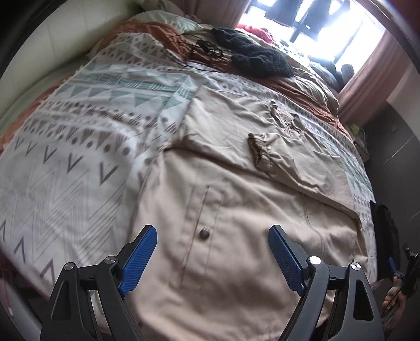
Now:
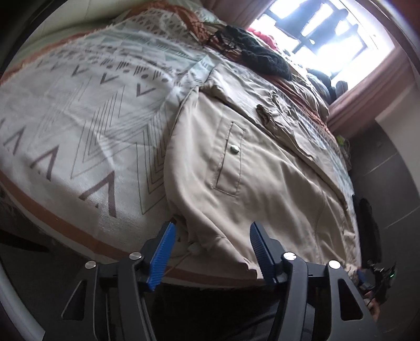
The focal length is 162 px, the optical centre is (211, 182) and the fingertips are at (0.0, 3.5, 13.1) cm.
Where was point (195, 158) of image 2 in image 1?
[158, 261]
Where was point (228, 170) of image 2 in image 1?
[192, 268]
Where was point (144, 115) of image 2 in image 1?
[109, 213]
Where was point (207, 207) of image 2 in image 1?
[170, 310]
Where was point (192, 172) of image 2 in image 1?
[154, 281]
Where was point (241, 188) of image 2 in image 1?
[206, 285]
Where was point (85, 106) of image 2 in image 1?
[59, 210]
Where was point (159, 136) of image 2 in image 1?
[124, 239]
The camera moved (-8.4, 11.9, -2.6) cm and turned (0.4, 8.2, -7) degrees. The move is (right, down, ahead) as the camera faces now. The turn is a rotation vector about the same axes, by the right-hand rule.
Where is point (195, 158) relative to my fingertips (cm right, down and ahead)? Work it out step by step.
Same point in image 1: (158, 261)
Lens distortion: too large to triangulate
Depth: about 19.3 cm
Right of the camera = (x - centre x) * depth / focal length = (195 - 211) * 19.3 / 162 = -1.9 cm
Down from the camera = (y - centre y) * depth / focal length = (158 - 182) * 19.3 / 162 = -2.9 cm
Offset = (right, down, depth) - fingertips = (-1.9, -2.9, 19.3) - (0.0, 3.5, 13.1) = (-1.9, -6.4, 6.2) cm
Between the fingers? no
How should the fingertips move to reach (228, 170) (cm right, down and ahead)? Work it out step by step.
Same point in image 1: (192, 268)
Lens distortion: too large to triangulate
Depth: about 20.3 cm
Right of the camera = (x - centre x) * depth / focal length = (228 - 211) * 20.3 / 162 = 2.1 cm
Down from the camera = (y - centre y) * depth / focal length = (170 - 182) * 20.3 / 162 = -1.5 cm
Offset = (right, down, depth) - fingertips = (2.1, -1.5, 20.3) - (0.0, 3.5, 13.1) = (2.1, -5.0, 7.2) cm
Between the fingers? no
